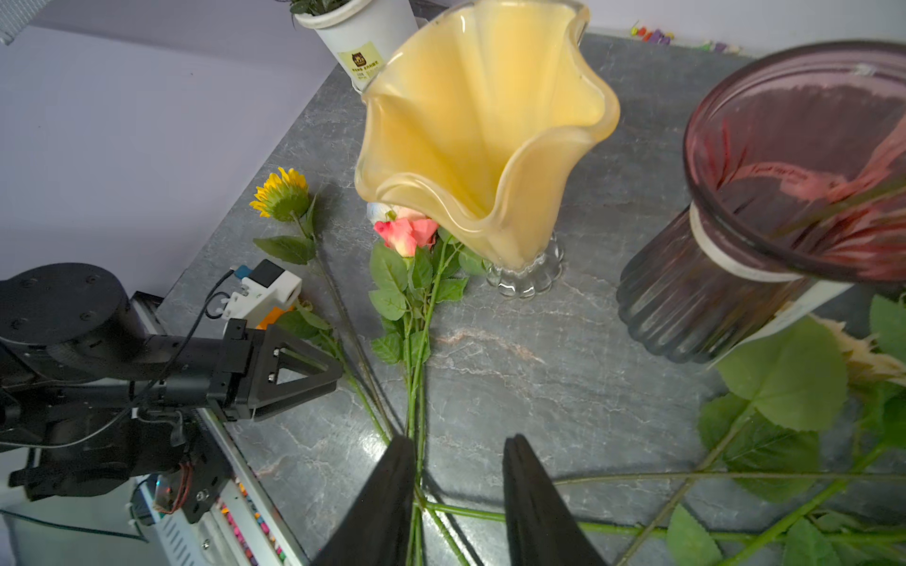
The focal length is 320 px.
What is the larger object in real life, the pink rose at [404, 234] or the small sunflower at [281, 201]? the small sunflower
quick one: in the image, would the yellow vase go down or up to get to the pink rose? down
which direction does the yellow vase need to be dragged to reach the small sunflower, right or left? left
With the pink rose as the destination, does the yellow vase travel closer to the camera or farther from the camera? farther
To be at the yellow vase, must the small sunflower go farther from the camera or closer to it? closer
